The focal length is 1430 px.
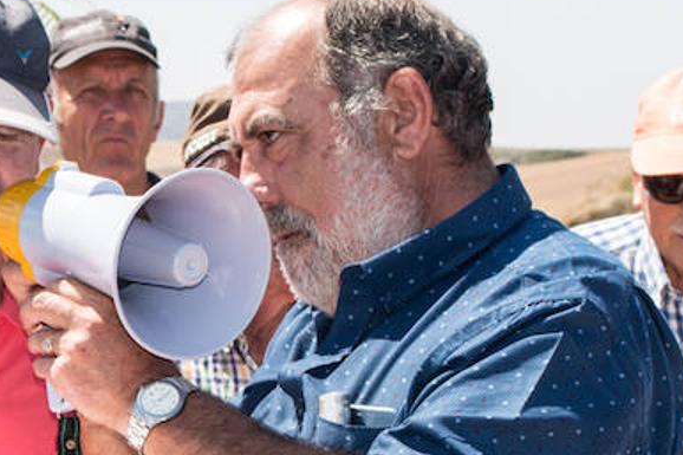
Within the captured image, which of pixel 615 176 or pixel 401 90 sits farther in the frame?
pixel 615 176

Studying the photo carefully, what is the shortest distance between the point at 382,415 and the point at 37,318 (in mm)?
632

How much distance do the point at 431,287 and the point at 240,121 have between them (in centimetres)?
50

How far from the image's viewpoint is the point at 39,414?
2.79 meters

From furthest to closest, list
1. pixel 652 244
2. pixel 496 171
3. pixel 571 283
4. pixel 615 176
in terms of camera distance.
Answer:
pixel 615 176 → pixel 652 244 → pixel 496 171 → pixel 571 283

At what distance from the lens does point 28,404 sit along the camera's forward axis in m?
2.77

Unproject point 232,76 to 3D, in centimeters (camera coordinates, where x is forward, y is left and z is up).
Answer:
(287, 22, 30)

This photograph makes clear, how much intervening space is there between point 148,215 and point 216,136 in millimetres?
2212

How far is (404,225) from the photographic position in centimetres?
274

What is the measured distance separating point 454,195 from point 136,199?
0.68 metres

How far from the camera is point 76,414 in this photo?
9.01ft

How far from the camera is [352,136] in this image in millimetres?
2726

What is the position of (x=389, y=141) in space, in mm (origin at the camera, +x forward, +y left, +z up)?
(2729, -88, 161)

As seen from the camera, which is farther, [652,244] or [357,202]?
[652,244]

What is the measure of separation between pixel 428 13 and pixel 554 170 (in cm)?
4403

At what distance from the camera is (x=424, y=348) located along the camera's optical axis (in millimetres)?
2483

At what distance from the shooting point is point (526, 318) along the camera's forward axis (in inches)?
93.1

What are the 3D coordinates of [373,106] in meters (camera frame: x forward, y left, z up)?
(2.72, -0.06, 0.22)

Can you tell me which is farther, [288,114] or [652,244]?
[652,244]

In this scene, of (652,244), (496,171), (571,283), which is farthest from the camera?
(652,244)

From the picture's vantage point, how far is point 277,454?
2.33 meters

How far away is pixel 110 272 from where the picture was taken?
2399 millimetres

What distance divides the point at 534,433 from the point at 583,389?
4.6 inches
